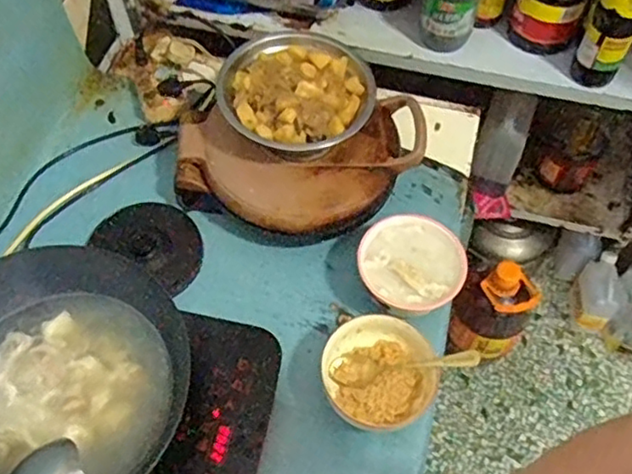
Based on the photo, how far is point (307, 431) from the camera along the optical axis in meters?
0.792

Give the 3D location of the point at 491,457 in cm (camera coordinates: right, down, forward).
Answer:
(36.2, 45.5, 134.7)

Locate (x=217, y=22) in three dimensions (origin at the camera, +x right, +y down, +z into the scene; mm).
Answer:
(-167, -365, 1104)

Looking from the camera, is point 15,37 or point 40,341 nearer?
point 40,341

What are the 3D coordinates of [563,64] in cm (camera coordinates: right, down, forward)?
(40.2, -27.9, 106.3)

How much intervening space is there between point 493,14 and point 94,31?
2.139 feet

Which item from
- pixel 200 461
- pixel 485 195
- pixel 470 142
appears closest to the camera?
pixel 200 461

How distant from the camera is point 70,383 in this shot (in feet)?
2.406

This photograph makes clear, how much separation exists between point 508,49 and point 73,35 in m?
0.704

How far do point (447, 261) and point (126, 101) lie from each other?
57.0 cm

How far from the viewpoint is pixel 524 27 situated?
1054 millimetres

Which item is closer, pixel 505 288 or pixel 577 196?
pixel 505 288

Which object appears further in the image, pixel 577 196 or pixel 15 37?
pixel 577 196

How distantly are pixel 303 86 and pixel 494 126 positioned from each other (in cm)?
48.5

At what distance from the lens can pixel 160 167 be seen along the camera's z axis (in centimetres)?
97.0

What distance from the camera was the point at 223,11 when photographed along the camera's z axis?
1.110 m

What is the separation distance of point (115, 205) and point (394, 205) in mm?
407

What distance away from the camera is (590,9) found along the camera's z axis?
97.9cm

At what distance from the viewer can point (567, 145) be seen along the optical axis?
1309 mm

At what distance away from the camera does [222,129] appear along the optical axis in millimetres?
887

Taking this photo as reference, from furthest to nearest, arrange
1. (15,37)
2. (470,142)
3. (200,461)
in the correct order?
(470,142)
(15,37)
(200,461)

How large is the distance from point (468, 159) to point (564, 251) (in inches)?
25.25

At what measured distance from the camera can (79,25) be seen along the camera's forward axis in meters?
1.015
